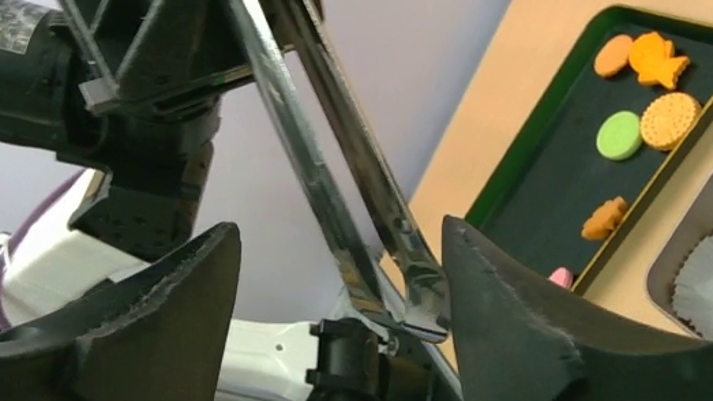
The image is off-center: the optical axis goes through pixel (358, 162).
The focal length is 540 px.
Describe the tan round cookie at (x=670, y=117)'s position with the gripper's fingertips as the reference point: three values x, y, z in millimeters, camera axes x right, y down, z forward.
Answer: (251, -54, 274)
